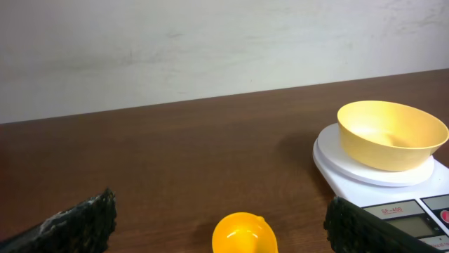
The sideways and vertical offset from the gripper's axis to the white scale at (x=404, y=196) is 21.1 cm to the right and 11.7 cm down.
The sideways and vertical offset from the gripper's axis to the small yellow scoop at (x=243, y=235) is 2.1 cm to the right and 13.8 cm down.
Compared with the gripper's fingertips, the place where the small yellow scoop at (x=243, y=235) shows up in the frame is lower.
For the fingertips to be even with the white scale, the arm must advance 13.1 cm.
